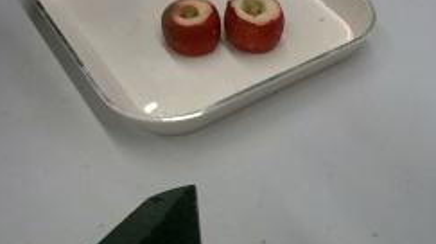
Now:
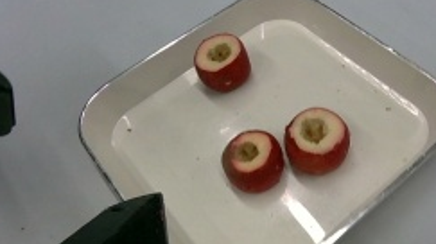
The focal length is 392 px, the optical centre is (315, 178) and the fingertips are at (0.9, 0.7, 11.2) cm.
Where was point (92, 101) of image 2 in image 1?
out of view
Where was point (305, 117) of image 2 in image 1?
out of view
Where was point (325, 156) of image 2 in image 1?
[260, 28]
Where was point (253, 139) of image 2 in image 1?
[196, 3]
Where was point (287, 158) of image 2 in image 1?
[225, 31]
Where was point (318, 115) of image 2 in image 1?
out of view
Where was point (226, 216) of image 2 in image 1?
[157, 69]
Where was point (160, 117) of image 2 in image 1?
out of view
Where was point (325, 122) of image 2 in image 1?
[264, 3]
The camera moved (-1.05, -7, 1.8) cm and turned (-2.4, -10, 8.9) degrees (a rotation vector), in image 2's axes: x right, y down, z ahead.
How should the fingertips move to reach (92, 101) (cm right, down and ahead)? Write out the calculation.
Match in image 1: out of view, so can't triangulate
Estimated depth ~ 20.6 cm
Right of the camera = (x - centre x) * depth / focal length = (92 - 315) * 20.6 / 392 = -11.7 cm
Down from the camera = (y - centre y) * depth / focal length = (101 - 178) * 20.6 / 392 = -4.0 cm
From the fingertips = (right, down, depth) - fingertips = (-11.7, -4.0, 20.6) - (0.9, 0.7, 11.2) = (-12.6, -4.7, 9.4) cm
Between the fingers? no
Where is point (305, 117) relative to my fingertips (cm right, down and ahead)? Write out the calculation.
Match in image 1: out of view, so can't triangulate
Estimated depth ~ 18.2 cm
Right of the camera = (x - centre x) * depth / focal length = (305 - 315) * 18.2 / 392 = -0.5 cm
Down from the camera = (y - centre y) * depth / focal length = (117 - 178) * 18.2 / 392 = -2.8 cm
From the fingertips = (right, down, depth) - fingertips = (-0.5, -2.8, 18.2) - (0.9, 0.7, 11.2) = (-1.4, -3.5, 7.0) cm
Between the fingers? no
